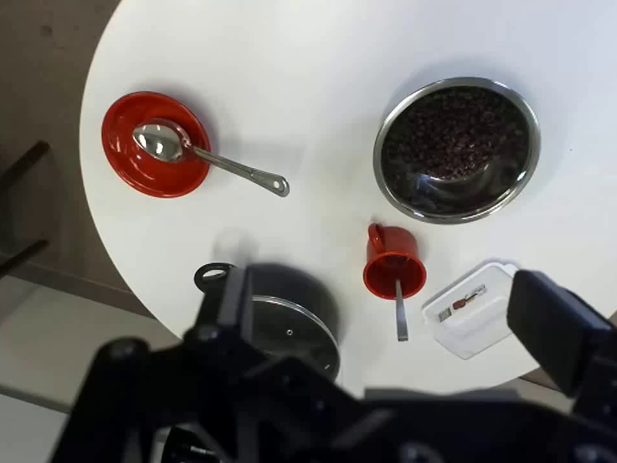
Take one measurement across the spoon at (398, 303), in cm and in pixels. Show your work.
Real size ≈ 9.8 cm
Edges: (396, 279), (403, 341)
Apparent size = √((403 - 396)² + (341 - 279)²) = 62 px
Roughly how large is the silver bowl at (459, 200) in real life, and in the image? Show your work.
Real size ≈ 20.1 cm
Edges: (374, 150), (539, 150)
Apparent size = 539 - 374 = 165 px
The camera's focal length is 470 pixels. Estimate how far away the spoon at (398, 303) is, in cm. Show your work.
Depth = focal length × real size / apparent size = 470 × 9.8 / 62 = 74.3 cm
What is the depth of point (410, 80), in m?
0.630
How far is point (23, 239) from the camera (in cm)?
198.8
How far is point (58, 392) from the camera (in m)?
1.748
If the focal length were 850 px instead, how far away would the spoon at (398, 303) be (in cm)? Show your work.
Depth = focal length × real size / apparent size = 850 × 9.8 / 62 = 134.4 cm
